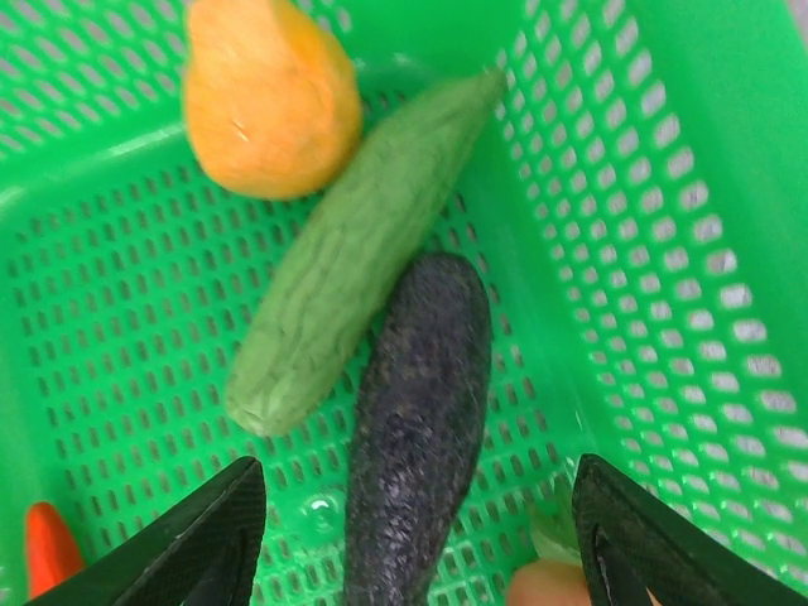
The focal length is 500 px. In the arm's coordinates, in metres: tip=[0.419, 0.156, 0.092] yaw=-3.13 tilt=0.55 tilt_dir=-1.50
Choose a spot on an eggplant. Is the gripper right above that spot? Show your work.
Eggplant: pixel (423, 404)
Where the gripper would land: (424, 444)
Error right in the picture ≈ 0.000 m
Error up in the picture ≈ 0.011 m
Picture right, in the arm's axes = (cos(yaw), sin(yaw)) = (cos(-3.13), sin(-3.13)) = (-1.000, -0.012)
Picture up, in the arm's axes = (-sin(yaw), cos(yaw)) = (0.012, -1.000)
Move = error right × picture right + error up × picture up = 0.000 × (-1.000, -0.012) + 0.011 × (0.012, -1.000) = (0.000, -0.011) m
Target = tip + move = (0.419, 0.156) + (0.000, -0.011) = (0.419, 0.145) m
Distance to move = √(0.000² + (-0.011)²) = 0.011 m
Lined up (within 0.02 m)? 0.011 < 0.02, so yes
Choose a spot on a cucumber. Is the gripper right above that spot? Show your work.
Cucumber: pixel (347, 277)
Where the gripper would land: (424, 444)
Error right in the picture ≈ -0.022 m
Error up in the picture ≈ 0.047 m
Picture right, in the arm's axes = (cos(yaw), sin(yaw)) = (cos(-3.13), sin(-3.13)) = (-1.000, -0.012)
Picture up, in the arm's axes = (-sin(yaw), cos(yaw)) = (0.012, -1.000)
Move = error right × picture right + error up × picture up = -0.022 × (-1.000, -0.012) + 0.047 × (0.012, -1.000) = (0.023, -0.047) m
Target = tip + move = (0.419, 0.156) + (0.023, -0.047) = (0.442, 0.109) m
Distance to move = √(0.023² + (-0.047)²) = 0.052 m
Lined up (within 0.02 m)? 0.052 ≥ 0.02, so no
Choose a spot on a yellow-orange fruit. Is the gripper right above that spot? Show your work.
Yellow-orange fruit: pixel (268, 95)
Where the gripper would land: (424, 444)
Error right in the picture ≈ -0.041 m
Error up in the picture ≈ 0.094 m
Picture right, in the arm's axes = (cos(yaw), sin(yaw)) = (cos(-3.13), sin(-3.13)) = (-1.000, -0.012)
Picture up, in the arm's axes = (-sin(yaw), cos(yaw)) = (0.012, -1.000)
Move = error right × picture right + error up × picture up = -0.041 × (-1.000, -0.012) + 0.094 × (0.012, -1.000) = (0.042, -0.094) m
Target = tip + move = (0.419, 0.156) + (0.042, -0.094) = (0.461, 0.062) m
Distance to move = √(0.042² + (-0.094)²) = 0.103 m
Lined up (within 0.02 m)? 0.103 ≥ 0.02, so no
